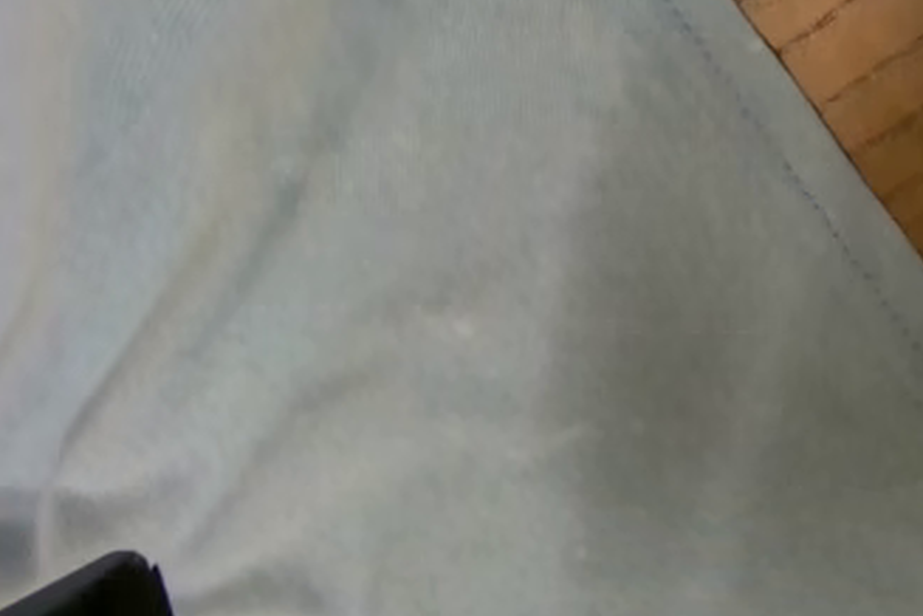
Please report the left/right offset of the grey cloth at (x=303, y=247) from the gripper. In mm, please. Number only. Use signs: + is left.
63
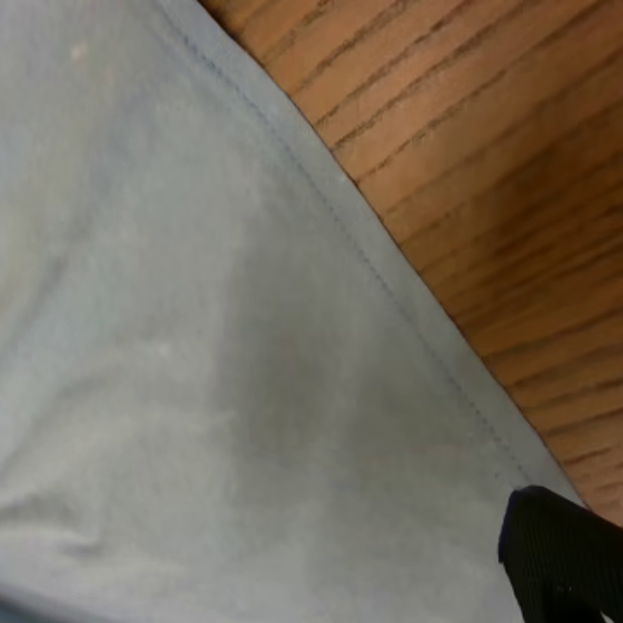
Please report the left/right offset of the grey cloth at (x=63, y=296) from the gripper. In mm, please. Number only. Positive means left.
63
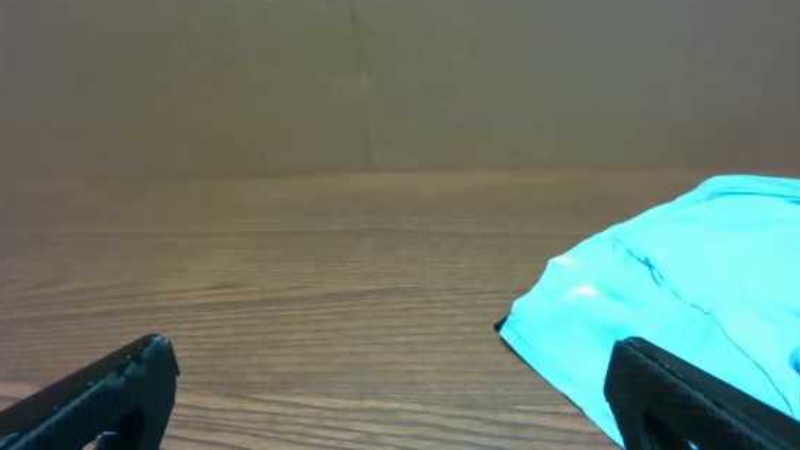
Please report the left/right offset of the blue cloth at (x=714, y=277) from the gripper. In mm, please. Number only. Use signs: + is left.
-256
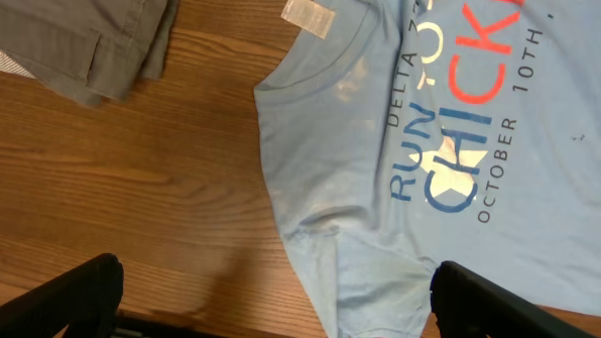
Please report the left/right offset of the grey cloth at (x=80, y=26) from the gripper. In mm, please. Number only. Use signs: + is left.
167
